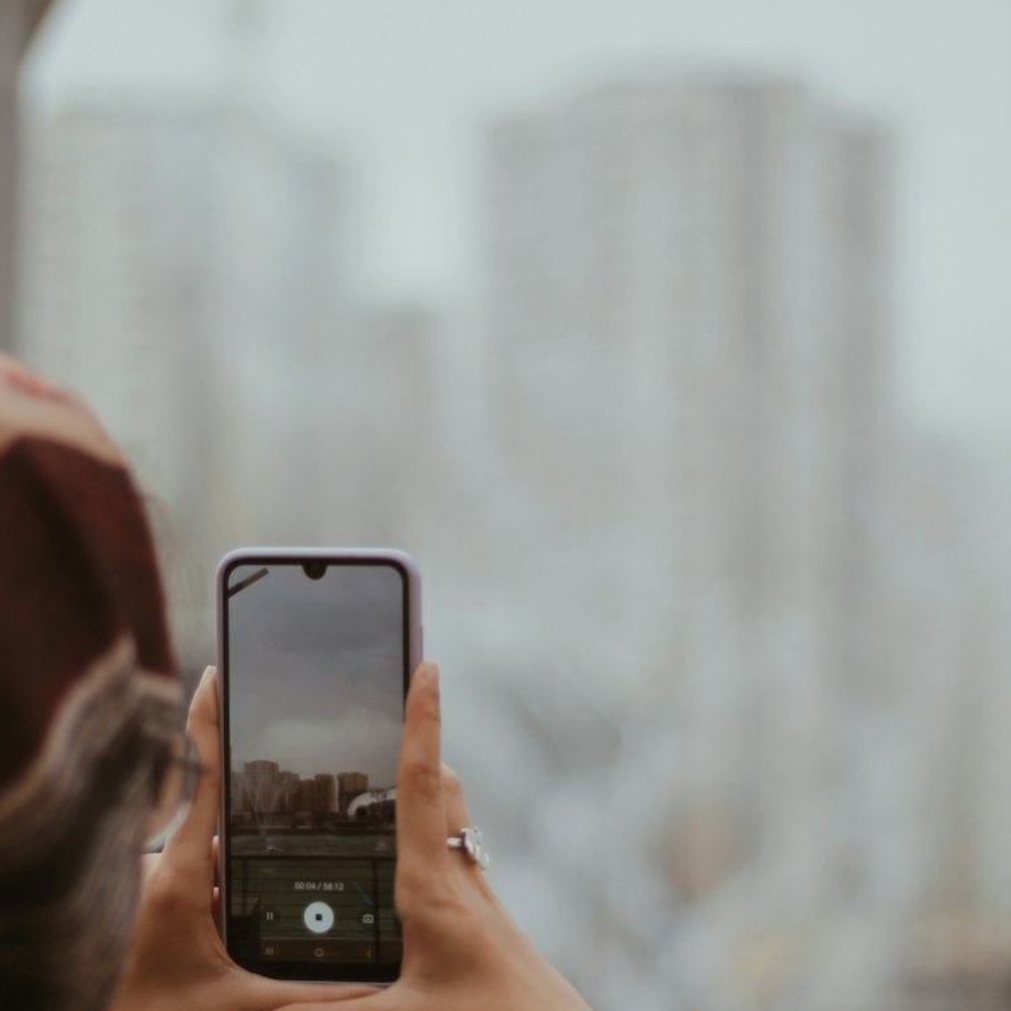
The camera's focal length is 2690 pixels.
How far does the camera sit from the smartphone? Roughly 104.7cm
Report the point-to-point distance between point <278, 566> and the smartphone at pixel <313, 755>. Roughly 7.7cm
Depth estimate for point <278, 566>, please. Roughly 106.2cm
